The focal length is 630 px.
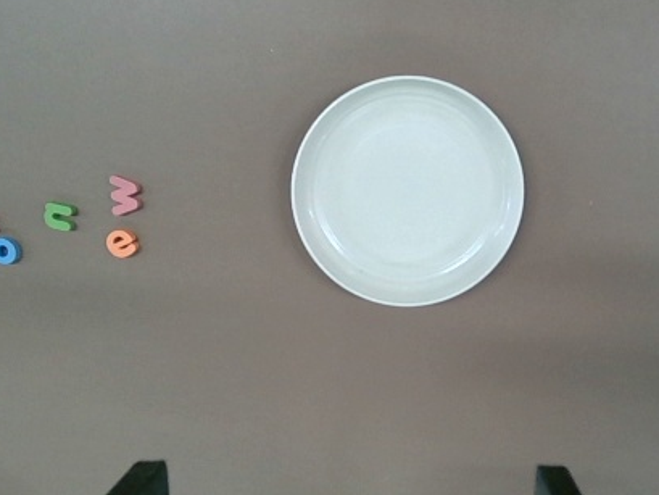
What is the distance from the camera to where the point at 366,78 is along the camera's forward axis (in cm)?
53.2

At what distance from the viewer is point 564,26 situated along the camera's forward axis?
50.0 centimetres

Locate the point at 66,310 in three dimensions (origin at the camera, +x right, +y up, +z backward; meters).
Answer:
(-0.249, -0.060, -0.623)

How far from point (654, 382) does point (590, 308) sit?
4.00 inches

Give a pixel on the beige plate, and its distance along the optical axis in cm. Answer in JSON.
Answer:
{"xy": [408, 192], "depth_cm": 54.7}

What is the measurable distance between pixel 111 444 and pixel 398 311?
325 millimetres

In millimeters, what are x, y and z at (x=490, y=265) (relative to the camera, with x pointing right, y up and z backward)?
(142, -16, -539)

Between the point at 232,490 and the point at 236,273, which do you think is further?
the point at 232,490

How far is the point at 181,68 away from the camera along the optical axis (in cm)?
55.1

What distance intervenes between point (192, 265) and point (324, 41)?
0.772 feet

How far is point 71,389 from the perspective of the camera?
64.5 centimetres

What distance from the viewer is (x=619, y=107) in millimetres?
510

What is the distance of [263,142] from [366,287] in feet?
0.516

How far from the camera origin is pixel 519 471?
606 mm

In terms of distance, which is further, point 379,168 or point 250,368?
point 250,368

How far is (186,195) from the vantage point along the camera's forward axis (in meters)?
0.579

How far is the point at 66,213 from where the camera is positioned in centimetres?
59.1

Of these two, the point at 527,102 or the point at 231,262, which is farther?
the point at 231,262
